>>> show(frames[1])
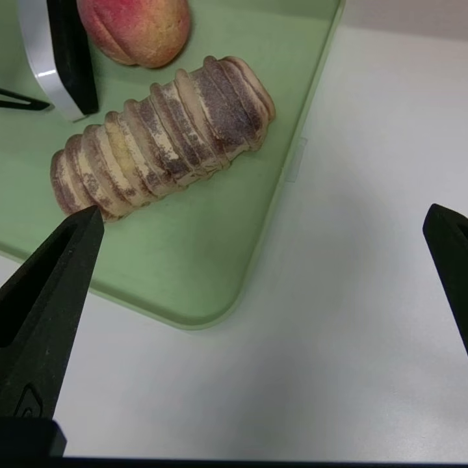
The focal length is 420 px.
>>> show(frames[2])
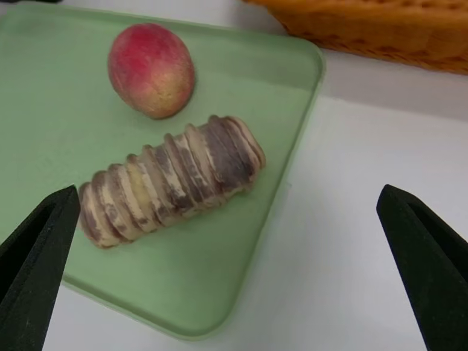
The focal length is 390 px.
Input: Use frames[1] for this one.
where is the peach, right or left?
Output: Left
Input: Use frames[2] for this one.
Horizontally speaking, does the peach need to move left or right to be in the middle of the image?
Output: Right
